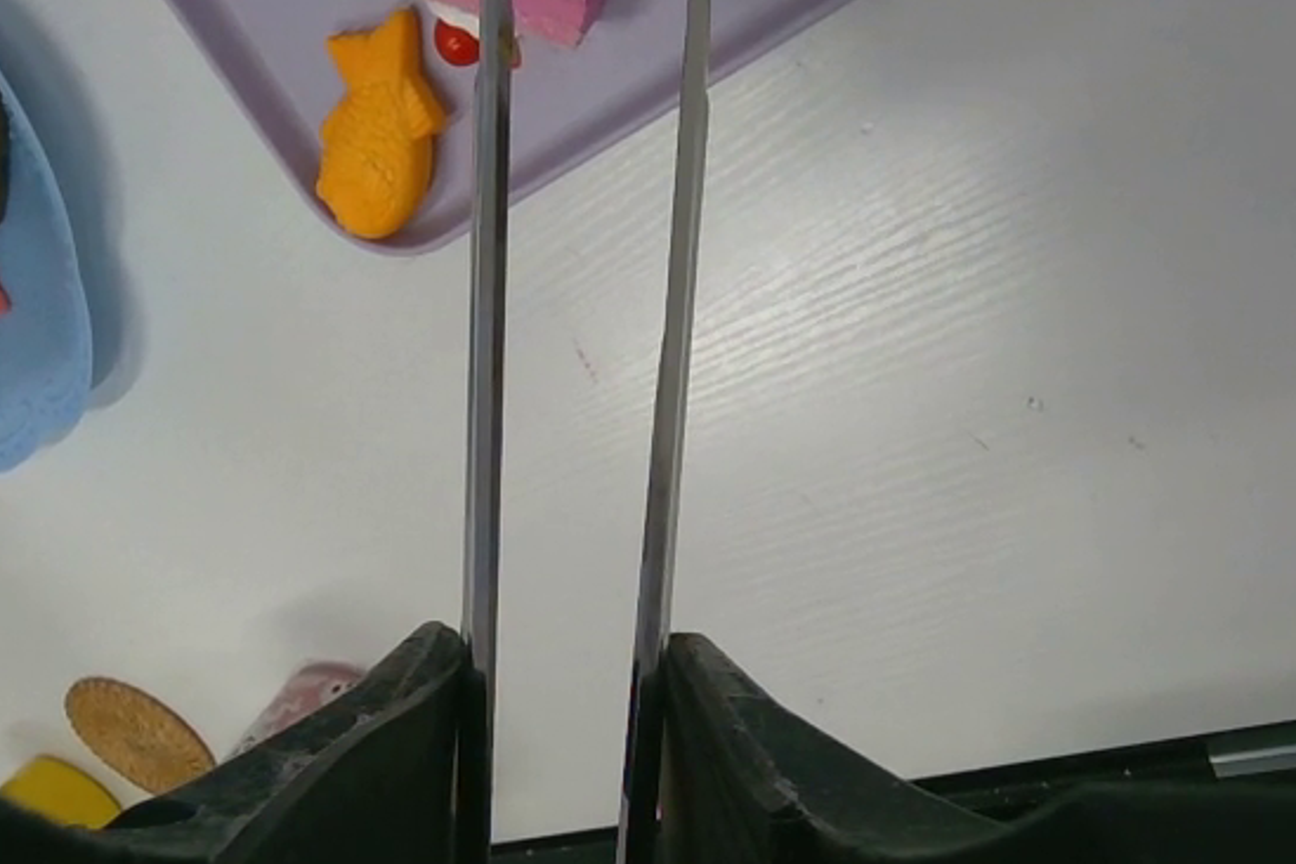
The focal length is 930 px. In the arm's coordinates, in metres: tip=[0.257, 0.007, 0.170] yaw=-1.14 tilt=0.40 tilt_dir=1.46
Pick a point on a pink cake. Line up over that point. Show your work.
Pink cake: at (560, 3)
Going straight down, the gripper lands at: (754, 273)
Gap right in the image ≈ -0.048 m
Gap up in the image ≈ 0.070 m
Image right, in the arm's axes = (cos(yaw), sin(yaw)) = (cos(-1.14), sin(-1.14)) = (0.418, -0.909)
Image up, in the arm's axes = (-sin(yaw), cos(yaw)) = (0.909, 0.418)
Move = gap right × image right + gap up × image up = -0.048 × (0.418, -0.909) + 0.070 × (0.909, 0.418) = (0.044, 0.073) m
Target = tip + move = (0.257, 0.007) + (0.044, 0.073) = (0.301, 0.080) m
Distance to move = √(0.044² + 0.073²) = 0.085 m
Already lined up (within 0.02 m)? 0.085 ≥ 0.02, so no
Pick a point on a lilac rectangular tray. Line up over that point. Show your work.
Lilac rectangular tray: at (260, 27)
Going straight down, the gripper lands at: (754, 273)
Gap right in the image ≈ -0.152 m
Gap up in the image ≈ 0.055 m
Image right, in the arm's axes = (cos(yaw), sin(yaw)) = (cos(-1.14), sin(-1.14)) = (0.418, -0.909)
Image up, in the arm's axes = (-sin(yaw), cos(yaw)) = (0.909, 0.418)
Move = gap right × image right + gap up × image up = -0.152 × (0.418, -0.909) + 0.055 × (0.909, 0.418) = (-0.014, 0.161) m
Target = tip + move = (0.257, 0.007) + (-0.014, 0.161) = (0.243, 0.168) m
Distance to move = √((-0.014)² + 0.161²) = 0.162 m
Already lined up (within 0.02 m)? 0.162 ≥ 0.02, so no
